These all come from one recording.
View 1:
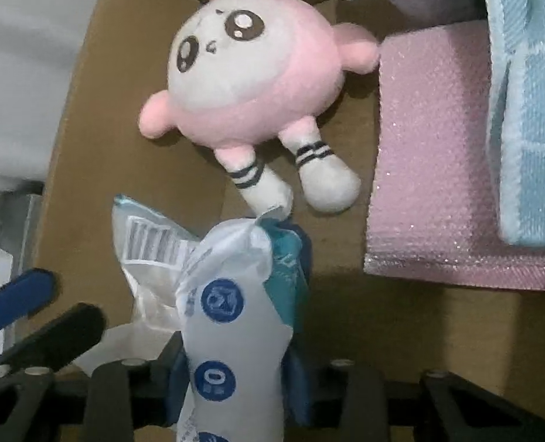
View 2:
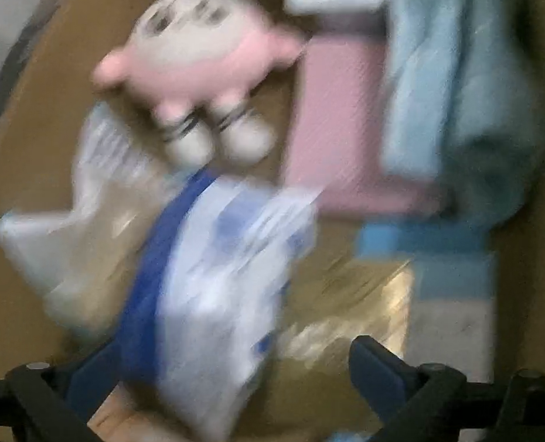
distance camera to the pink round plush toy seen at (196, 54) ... 10.1 inches.
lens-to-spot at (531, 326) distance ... 6.3 inches.
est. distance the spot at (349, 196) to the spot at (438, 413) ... 6.8 inches.
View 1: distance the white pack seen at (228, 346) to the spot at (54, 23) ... 50.5 inches.
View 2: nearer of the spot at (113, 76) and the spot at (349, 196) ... The spot at (349, 196).
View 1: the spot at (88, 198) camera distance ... 9.5 inches.
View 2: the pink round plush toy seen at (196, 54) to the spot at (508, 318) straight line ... 9.1 inches.
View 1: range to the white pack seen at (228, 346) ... 4.4 inches.
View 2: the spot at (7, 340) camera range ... 8.5 inches.
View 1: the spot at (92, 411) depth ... 2.7 inches.
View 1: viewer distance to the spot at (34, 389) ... 2.8 inches.
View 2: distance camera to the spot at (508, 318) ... 7.4 inches.
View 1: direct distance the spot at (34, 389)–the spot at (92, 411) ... 0.6 inches.
